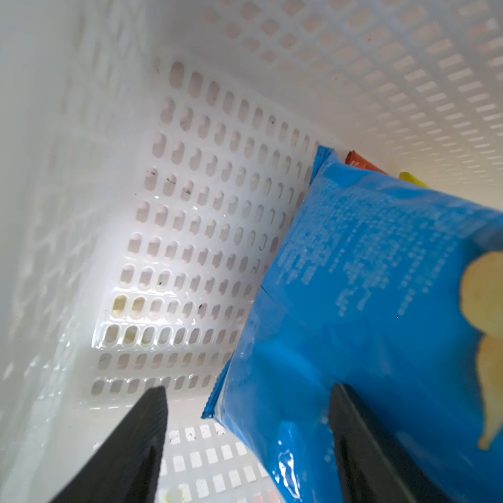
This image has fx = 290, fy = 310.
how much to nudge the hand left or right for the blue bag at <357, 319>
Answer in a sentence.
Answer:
To be in line with the blue bag at <357, 319>, the fingertips should slide 3.7cm to the right.
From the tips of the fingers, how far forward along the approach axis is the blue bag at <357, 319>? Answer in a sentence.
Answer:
Counting only the direction the gripper points, the blue bag at <357, 319> is ahead of the jaw tips by 1.6cm.
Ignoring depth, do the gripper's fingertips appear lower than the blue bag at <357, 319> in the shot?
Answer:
Yes.
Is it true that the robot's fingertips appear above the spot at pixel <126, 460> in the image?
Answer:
Yes.
